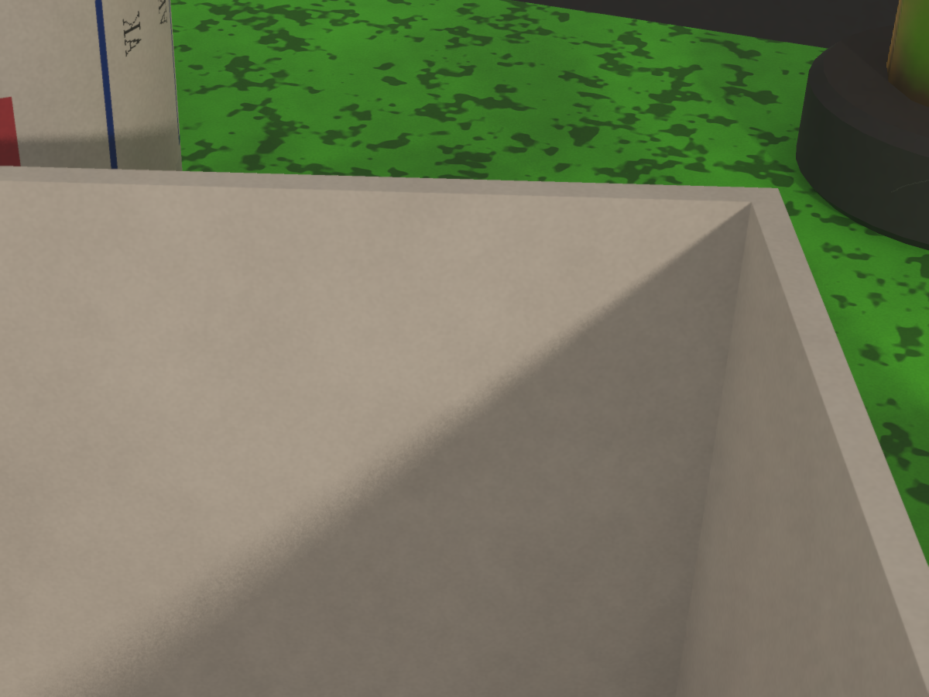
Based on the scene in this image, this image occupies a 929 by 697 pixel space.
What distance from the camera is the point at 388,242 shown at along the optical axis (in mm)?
224

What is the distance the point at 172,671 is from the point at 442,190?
105 mm

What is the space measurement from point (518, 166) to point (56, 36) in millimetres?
261

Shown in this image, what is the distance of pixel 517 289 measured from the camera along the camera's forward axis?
22.9 cm

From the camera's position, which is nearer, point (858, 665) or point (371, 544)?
point (858, 665)

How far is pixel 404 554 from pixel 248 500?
2.8 cm

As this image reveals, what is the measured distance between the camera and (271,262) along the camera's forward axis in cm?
22.6

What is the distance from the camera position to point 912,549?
0.157 meters

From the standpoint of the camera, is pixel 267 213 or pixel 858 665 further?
pixel 267 213

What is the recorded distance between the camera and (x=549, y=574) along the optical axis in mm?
259

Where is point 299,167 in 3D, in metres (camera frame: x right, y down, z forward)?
(-0.053, -0.058, 0.495)

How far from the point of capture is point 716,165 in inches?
19.97

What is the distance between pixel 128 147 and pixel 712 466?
4.64 inches

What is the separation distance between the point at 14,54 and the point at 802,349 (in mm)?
139

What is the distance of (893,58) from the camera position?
477 mm

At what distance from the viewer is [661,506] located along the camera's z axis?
9.90 inches

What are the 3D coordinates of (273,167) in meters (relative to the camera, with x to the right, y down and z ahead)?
(-0.061, -0.058, 0.494)

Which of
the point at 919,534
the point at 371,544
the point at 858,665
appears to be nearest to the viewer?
the point at 858,665

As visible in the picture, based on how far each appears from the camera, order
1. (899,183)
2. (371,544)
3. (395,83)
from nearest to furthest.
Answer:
(371,544)
(899,183)
(395,83)

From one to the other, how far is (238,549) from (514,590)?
4.7cm

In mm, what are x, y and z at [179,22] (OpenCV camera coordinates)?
(-110, -127, 598)

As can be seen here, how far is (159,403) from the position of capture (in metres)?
0.240
